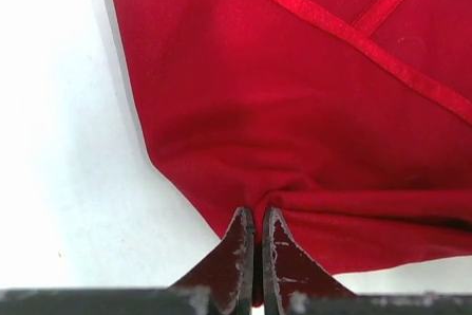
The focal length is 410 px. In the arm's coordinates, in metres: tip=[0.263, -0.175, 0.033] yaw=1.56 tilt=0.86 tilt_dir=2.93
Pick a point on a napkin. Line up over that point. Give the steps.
Napkin: at (345, 91)
Spot straight below the gripper: (245, 206)
Gap right in the picture ≈ 0.044 m
Gap up in the picture ≈ 0.049 m
Picture right, in the arm's axes = (cos(yaw), sin(yaw)) = (cos(1.56), sin(1.56)) = (0.011, 1.000)
Picture up, in the arm's axes = (-sin(yaw), cos(yaw)) = (-1.000, 0.011)
Move = gap right * picture right + gap up * picture up = 0.044 * (0.011, 1.000) + 0.049 * (-1.000, 0.011) = (-0.049, 0.045) m
Goal = tip + move = (0.263, -0.175) + (-0.049, 0.045) = (0.214, -0.130) m
Distance to move = sqrt((-0.049)^2 + 0.045^2) = 0.067 m
Lined up to begin with (within 0.02 m)? 0.067 >= 0.02, so no
